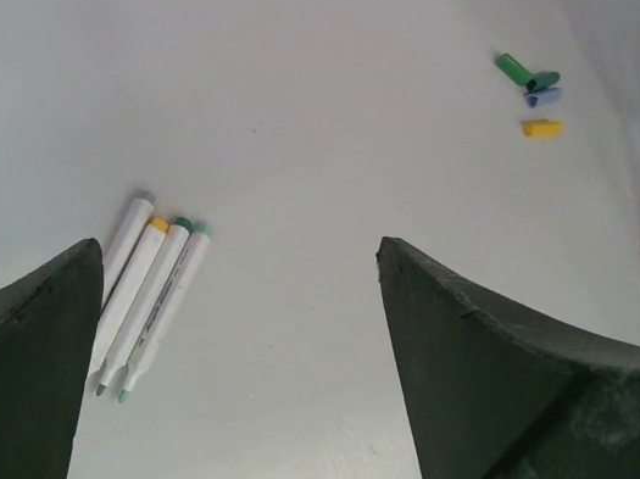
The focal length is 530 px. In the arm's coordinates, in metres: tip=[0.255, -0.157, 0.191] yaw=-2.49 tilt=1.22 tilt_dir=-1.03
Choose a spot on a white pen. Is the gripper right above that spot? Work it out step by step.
White pen: at (161, 317)
Spot straight below the gripper: (160, 309)
Offset right in the image ≈ 0.001 m
Offset up in the image ≈ -0.004 m
Image right, in the arm's axes = (cos(yaw), sin(yaw)) = (cos(-2.49), sin(-2.49)) = (-0.795, -0.606)
Image up, in the arm's axes = (-sin(yaw), cos(yaw)) = (0.606, -0.795)
Move = offset right × image right + offset up × image up = 0.001 × (-0.795, -0.606) + (-0.004) × (0.606, -0.795) = (-0.003, 0.003) m
Goal = tip + move = (0.255, -0.157) + (-0.003, 0.003) = (0.252, -0.154) m
Length of the move = √((-0.003)² + 0.003²) = 0.004 m
Lined up (within 0.02 m)? 0.004 < 0.02, so yes
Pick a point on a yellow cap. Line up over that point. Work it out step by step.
Yellow cap: at (541, 128)
Spot straight below the gripper: (160, 309)
Offset right in the image ≈ 0.304 m
Offset up in the image ≈ 0.152 m
Image right, in the arm's axes = (cos(yaw), sin(yaw)) = (cos(-2.49), sin(-2.49)) = (-0.795, -0.606)
Image up, in the arm's axes = (-sin(yaw), cos(yaw)) = (0.606, -0.795)
Move = offset right × image right + offset up × image up = 0.304 × (-0.795, -0.606) + 0.152 × (0.606, -0.795) = (-0.150, -0.305) m
Goal = tip + move = (0.255, -0.157) + (-0.150, -0.305) = (0.105, -0.462) m
Length of the move = √((-0.150)² + (-0.305)²) = 0.340 m
Lined up before moving (within 0.02 m)? 0.340 ≥ 0.02, so no
